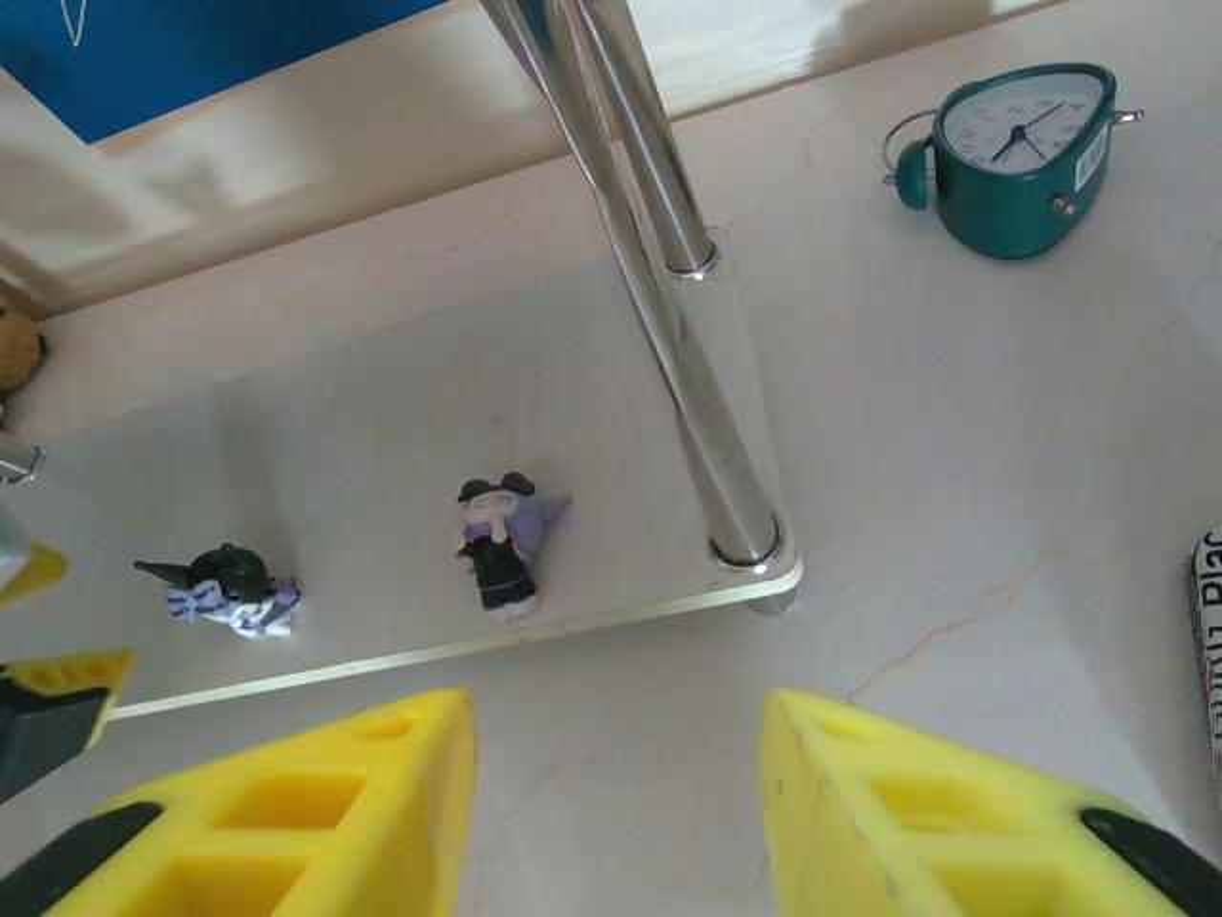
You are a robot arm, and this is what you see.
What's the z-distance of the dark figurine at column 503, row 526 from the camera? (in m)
0.300m

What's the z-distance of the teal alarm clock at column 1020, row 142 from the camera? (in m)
0.365m

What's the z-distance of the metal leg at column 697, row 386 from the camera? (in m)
0.200m

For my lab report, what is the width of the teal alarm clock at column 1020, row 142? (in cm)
9.0cm

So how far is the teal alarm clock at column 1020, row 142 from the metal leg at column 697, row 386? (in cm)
27.8cm

